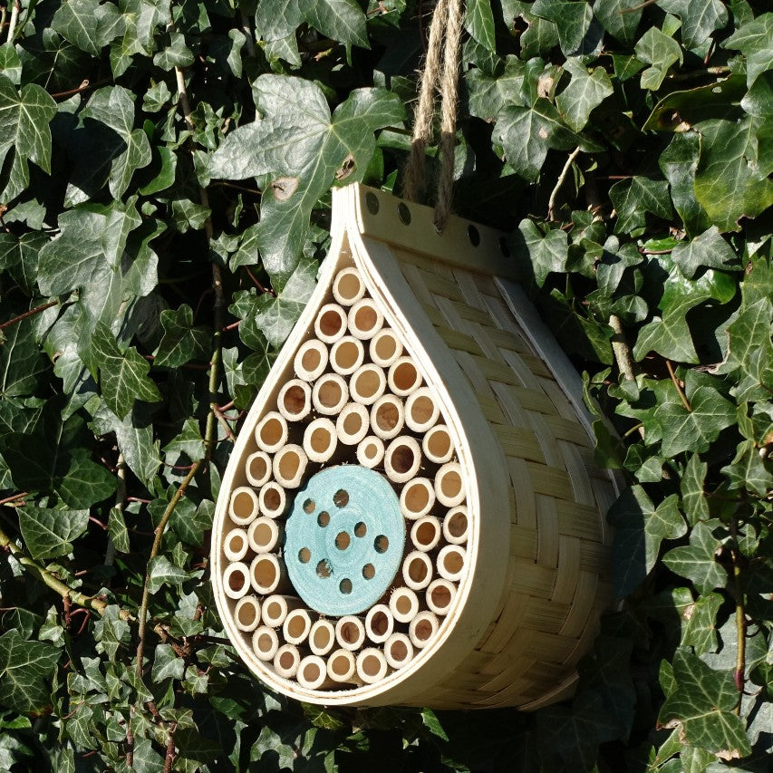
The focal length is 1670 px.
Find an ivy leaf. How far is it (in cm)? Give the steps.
Location: (51, 530)
Edges: (22, 533), (87, 526)
Size in the image = sqrt((87 - 22)**2 + (533 - 526)**2) = 65 px
Real size ~ 3.4 cm
Distance from the camera = focal length * real size / size in the image = 1670 * 3.4 / 65 = 87.4 cm
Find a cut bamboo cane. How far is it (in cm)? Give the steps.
Location: (421, 410)
Edges: (418, 431), (425, 387)
Size in the image = sqrt((425 - 418)**2 + (431 - 387)**2) = 45 px
Real size ~ 1.8 cm
Distance from the camera = focal length * real size / size in the image = 1670 * 1.8 / 45 = 66.8 cm
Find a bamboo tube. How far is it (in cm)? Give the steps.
Location: (449, 485)
Edges: (449, 461), (449, 507)
Size in the image = 507 - 461 = 46 px
Real size ~ 1.8 cm
Distance from the camera = focal length * real size / size in the image = 1670 * 1.8 / 46 = 65.3 cm
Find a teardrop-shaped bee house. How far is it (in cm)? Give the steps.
Location: (415, 482)
Edges: (415, 207), (415, 703)
Size in the image = 703 - 207 = 496 px
Real size ~ 20.6 cm
Distance from the camera = focal length * real size / size in the image = 1670 * 20.6 / 496 = 69.4 cm
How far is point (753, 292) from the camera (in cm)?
69.5
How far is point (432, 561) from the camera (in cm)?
66.8
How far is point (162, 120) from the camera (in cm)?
85.6
